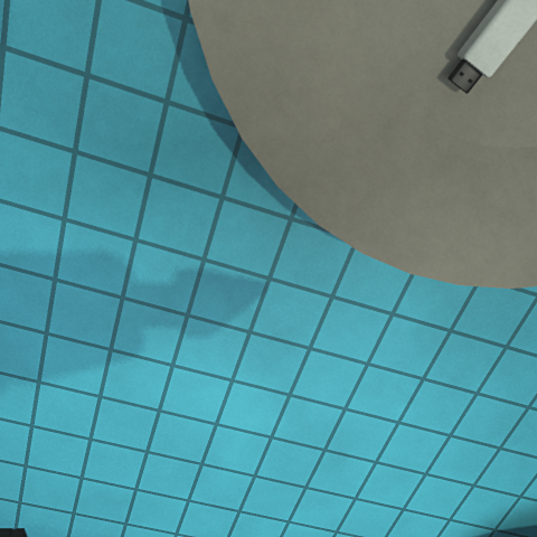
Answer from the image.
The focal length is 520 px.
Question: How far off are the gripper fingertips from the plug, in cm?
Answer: The gap is 14.3cm.

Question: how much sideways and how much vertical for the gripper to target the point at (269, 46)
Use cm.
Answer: 0.8cm left and 7.1cm up, roughly.

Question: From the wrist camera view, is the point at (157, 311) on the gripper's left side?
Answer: yes

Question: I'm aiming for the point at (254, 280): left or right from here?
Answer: Left, as far as I can tell.

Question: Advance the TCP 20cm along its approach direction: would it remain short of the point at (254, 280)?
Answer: no

